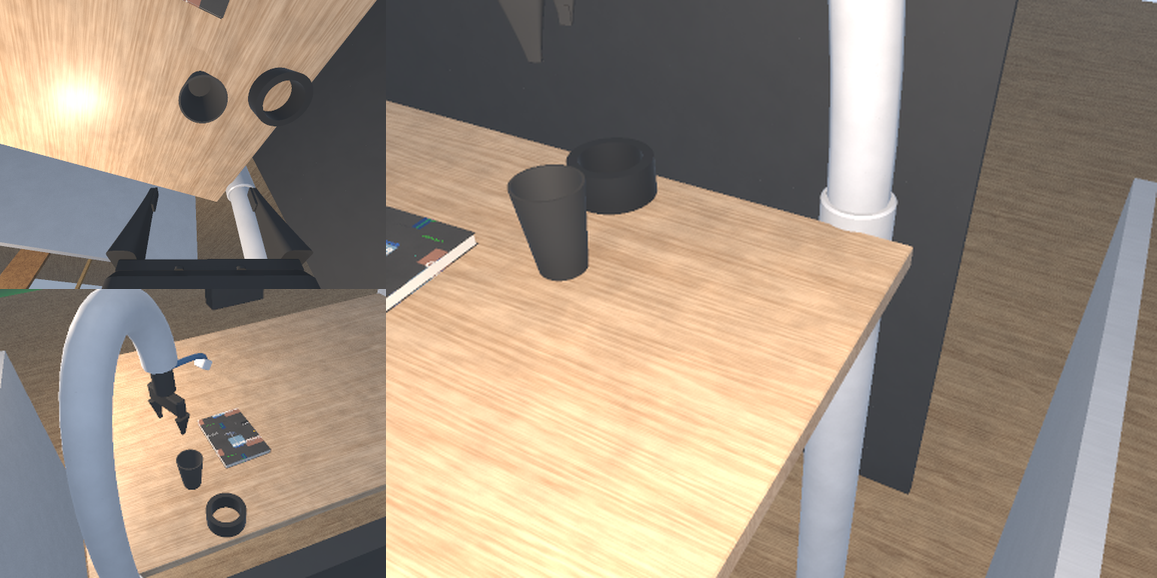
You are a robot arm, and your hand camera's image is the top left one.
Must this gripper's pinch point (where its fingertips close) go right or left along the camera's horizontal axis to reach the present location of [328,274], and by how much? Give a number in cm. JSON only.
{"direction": "right", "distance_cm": 36.4}

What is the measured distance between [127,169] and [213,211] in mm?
1712

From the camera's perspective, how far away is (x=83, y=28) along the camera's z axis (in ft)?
0.898

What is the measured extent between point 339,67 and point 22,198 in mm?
1172

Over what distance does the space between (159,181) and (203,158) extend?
15.5cm

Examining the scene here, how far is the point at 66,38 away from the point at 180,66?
7.89 inches

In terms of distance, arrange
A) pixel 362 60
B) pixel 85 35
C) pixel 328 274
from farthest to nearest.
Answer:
pixel 362 60, pixel 328 274, pixel 85 35

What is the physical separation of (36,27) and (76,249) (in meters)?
0.522

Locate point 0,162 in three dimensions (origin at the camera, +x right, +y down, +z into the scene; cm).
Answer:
(-64.9, 6.0, 54.6)

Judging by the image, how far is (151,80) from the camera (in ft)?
1.057

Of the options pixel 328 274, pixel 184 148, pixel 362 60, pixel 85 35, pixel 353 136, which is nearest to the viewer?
pixel 85 35

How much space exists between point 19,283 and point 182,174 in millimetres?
1289

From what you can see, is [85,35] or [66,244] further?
[66,244]

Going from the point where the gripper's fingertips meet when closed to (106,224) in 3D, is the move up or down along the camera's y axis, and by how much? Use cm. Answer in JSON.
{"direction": "down", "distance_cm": 21.8}

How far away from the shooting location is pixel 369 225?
40.2 cm

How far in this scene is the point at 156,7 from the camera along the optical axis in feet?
0.855

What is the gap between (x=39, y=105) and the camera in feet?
1.133

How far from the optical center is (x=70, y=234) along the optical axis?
46.9 centimetres

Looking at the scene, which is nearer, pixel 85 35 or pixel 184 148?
pixel 85 35

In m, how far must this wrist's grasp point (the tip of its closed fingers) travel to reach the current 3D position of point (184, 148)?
0.274

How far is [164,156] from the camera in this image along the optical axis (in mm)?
428

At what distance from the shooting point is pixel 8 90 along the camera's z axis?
12.92 inches

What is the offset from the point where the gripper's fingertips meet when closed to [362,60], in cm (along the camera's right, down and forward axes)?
(56.1, -32.5, 40.2)

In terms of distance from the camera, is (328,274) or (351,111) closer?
(328,274)

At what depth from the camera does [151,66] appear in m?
0.307

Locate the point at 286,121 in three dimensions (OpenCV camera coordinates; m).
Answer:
(0.187, -0.046, 0.323)

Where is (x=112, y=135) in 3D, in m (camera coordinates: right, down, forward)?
(-0.193, -0.023, 0.389)
